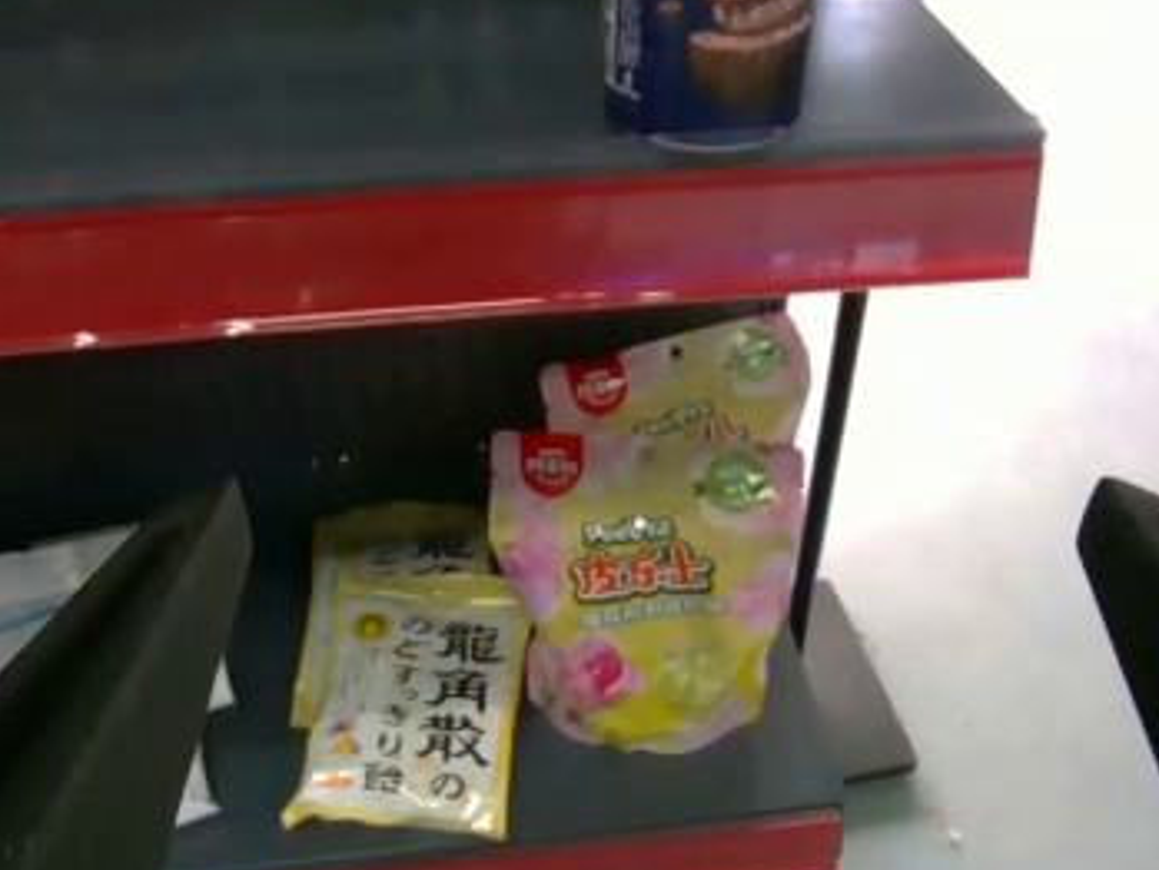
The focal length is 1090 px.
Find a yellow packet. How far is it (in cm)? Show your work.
Location: (639, 526)
Endpoints: (512, 588), (784, 601)
Span in the image = √((784 − 512)² + (601 − 588)²) = 272 px
Real span ≈ 15.9 cm
Depth = focal length × real span ÷ span in the image = 1090 × 15.9 ÷ 272 = 63.7 cm
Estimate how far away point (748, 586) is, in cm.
62.7
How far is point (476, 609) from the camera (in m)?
0.76
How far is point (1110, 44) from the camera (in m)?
2.89
